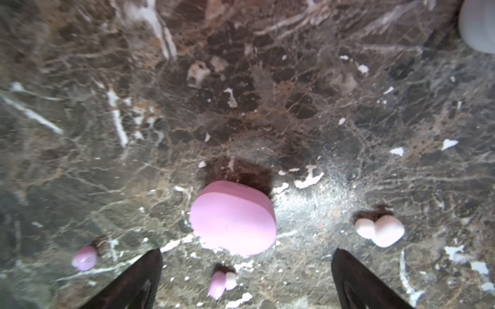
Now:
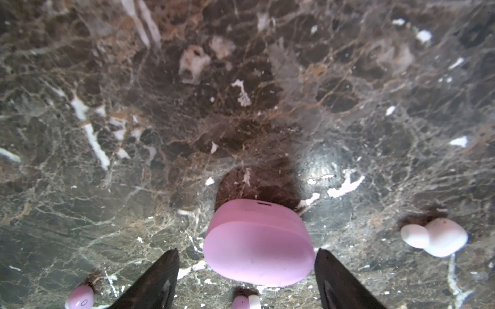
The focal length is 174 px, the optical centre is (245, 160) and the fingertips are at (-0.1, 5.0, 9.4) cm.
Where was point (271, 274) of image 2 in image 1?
[240, 239]
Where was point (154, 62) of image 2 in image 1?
[170, 70]
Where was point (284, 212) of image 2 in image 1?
[258, 193]
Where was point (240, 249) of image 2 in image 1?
[219, 215]
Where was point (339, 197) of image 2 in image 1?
[304, 188]
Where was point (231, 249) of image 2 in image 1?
[211, 213]
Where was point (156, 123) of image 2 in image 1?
[166, 114]
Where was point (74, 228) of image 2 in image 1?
[91, 193]
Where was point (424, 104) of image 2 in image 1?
[367, 119]
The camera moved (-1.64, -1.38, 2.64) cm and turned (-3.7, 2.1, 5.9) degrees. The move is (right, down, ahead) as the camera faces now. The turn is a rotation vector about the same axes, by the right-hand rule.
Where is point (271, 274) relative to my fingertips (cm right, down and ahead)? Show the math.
Match in image 1: (240, 239)
Lens distortion: small
Without the rotation = (240, 239) rotated by (3.7, -2.1, -5.9) degrees = (241, 226)
Shift in y = 226 - 274 = -48 px
Pixels from centre = 226 - 160 = 66 px
Depth = (focal length * move down - pixels from centre * move ahead) / shift = (174 * (-1.38) - 66 * 2.64) / (-48) = (-240.12 - 174.24) / (-48) = -414.36 / (-48) = 8.6 cm
Right of the camera ~ 1.3 cm
Down from the camera ~ 5.3 cm
From the fingertips = (right, down, depth) - fingertips = (1.3, 5.3, 8.6) - (-0.1, 5.0, 9.4) = (1.4, 0.3, -0.8) cm
Between the fingers? yes
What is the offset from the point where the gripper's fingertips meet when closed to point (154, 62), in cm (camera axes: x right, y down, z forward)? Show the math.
Match in image 1: (170, 70)
Lens distortion: small
Without the rotation = (170, 70) rotated by (3.7, -2.1, -5.9) degrees = (149, 63)
Shift in x = 149 - 154 = -5 px, too small to triangulate
Estimated depth ~ 8.3 cm
Right of the camera ~ -4.3 cm
Down from the camera ~ -4.4 cm
From the fingertips = (right, down, depth) - fingertips = (-4.3, -4.4, 8.3) - (-0.1, 5.0, 9.4) = (-4.2, -9.4, -1.1) cm
Between the fingers? no
